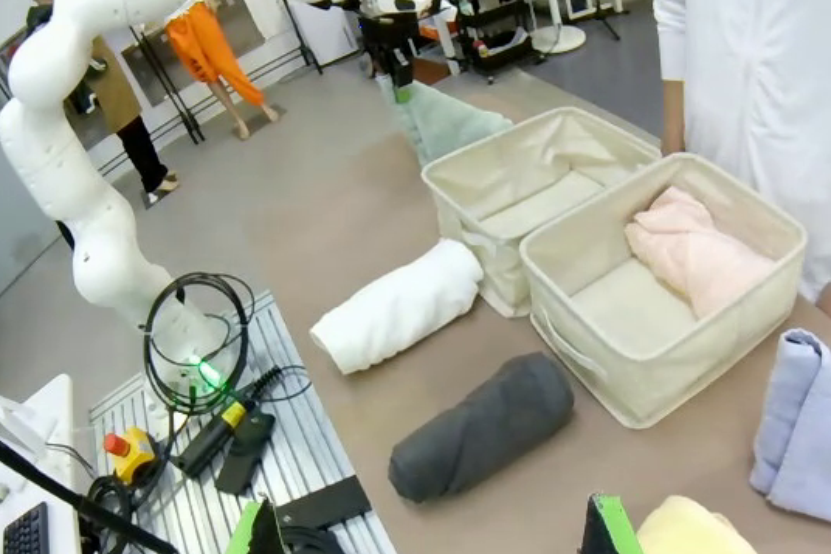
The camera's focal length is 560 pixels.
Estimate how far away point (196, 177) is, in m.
3.401
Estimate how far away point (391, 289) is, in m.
0.713
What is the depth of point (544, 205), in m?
0.852
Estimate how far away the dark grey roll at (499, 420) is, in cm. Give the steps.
Physical size ≈ 21.3 cm
Edges: (401, 494), (563, 373)
Size in pixels = √((563 − 401)² + (494 − 373)²) = 202 px
Depth = focal length × physical size / size in pixels = 560 × 21.3 / 202 = 59.0 cm
